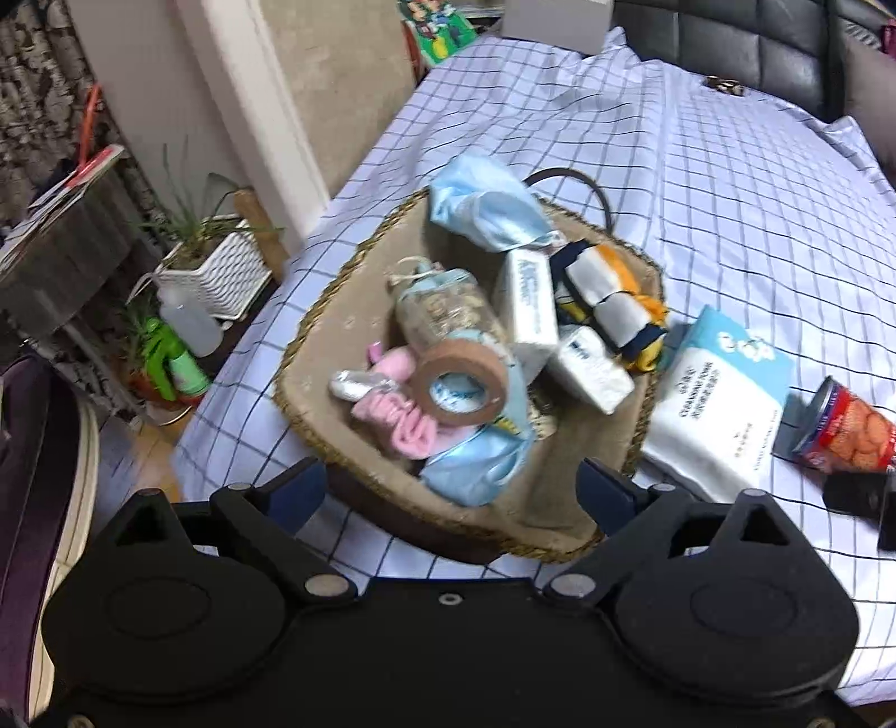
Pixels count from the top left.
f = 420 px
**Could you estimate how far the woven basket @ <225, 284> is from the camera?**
52.9 centimetres.

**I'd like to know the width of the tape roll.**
4.1 centimetres.

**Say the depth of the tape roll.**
18.4 centimetres.

